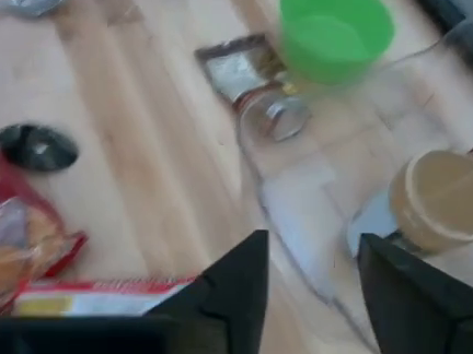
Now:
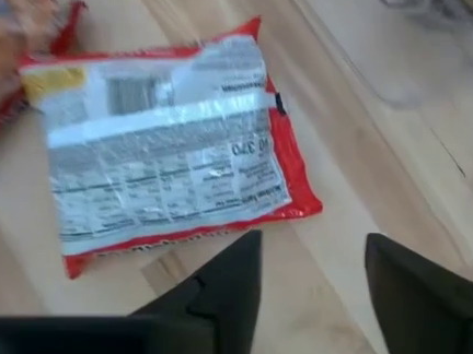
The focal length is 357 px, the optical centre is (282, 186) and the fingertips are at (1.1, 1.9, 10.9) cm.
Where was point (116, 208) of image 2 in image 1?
out of view
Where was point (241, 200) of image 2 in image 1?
out of view
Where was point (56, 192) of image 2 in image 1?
out of view
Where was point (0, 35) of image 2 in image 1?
[11, 262]
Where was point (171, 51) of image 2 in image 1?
[147, 287]
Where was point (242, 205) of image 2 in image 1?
out of view
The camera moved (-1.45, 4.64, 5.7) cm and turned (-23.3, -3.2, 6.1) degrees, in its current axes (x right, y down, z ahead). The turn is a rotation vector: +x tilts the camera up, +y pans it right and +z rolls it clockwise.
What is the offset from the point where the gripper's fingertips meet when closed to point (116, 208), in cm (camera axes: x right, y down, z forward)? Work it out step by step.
Match in image 1: out of view, so can't triangulate
Depth ≈ 16.7 cm
Right of the camera = (x - centre x) × depth / focal length = (116 - 282) × 16.7 / 357 = -7.8 cm
Down from the camera = (y - centre y) × depth / focal length = (208 - 186) × 16.7 / 357 = 1.0 cm
From the fingertips = (right, down, depth) - fingertips = (-7.8, 1.0, 16.7) - (1.1, 1.9, 10.9) = (-8.9, -0.9, 5.8) cm
Between the fingers? no
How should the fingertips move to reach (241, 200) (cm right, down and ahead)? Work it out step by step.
Match in image 1: out of view, so can't triangulate
Depth ≈ 17.7 cm
Right of the camera = (x - centre x) × depth / focal length = (241 - 282) × 17.7 / 357 = -2.0 cm
Down from the camera = (y - centre y) × depth / focal length = (200 - 186) × 17.7 / 357 = 0.7 cm
From the fingertips = (right, down, depth) - fingertips = (-2.0, 0.7, 17.7) - (1.1, 1.9, 10.9) = (-3.1, -1.2, 6.8) cm
Between the fingers? no
